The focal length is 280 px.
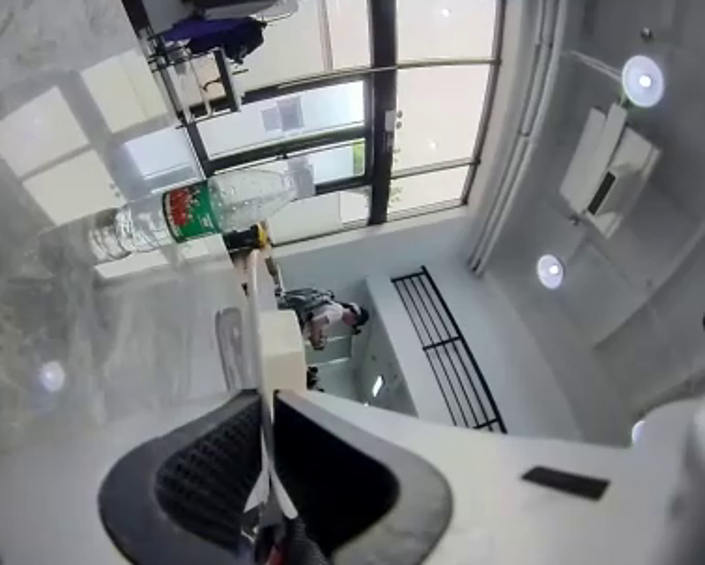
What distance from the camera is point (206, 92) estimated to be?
257.6 centimetres

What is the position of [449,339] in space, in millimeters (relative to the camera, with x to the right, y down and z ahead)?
(1903, 1106, 5706)

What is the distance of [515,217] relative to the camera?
18.342 feet

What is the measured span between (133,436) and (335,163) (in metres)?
4.459

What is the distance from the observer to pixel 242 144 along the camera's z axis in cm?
342.0

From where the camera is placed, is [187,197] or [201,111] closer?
[187,197]

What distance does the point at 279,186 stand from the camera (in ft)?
1.041

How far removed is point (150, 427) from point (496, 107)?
566.0 centimetres

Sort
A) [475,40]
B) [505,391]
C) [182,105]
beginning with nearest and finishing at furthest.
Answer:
[182,105] < [475,40] < [505,391]

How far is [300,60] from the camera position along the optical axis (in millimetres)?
2870

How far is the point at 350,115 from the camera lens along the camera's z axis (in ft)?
12.145

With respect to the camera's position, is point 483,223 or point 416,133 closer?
point 416,133

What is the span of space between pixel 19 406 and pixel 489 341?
20.965 ft

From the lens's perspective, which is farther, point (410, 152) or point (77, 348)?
point (410, 152)

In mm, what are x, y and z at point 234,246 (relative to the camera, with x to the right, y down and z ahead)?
(-1778, -547, 4047)

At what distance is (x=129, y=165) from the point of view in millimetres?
309

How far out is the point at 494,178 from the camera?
5.133m

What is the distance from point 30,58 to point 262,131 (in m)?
3.868

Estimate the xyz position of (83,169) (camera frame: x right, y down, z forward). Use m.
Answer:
(-0.290, -0.124, 0.204)

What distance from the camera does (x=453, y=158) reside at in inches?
194.82

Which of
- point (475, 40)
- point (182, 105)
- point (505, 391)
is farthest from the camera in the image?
point (505, 391)

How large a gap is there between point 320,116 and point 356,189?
142.4 cm

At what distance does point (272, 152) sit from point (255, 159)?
0.883 feet
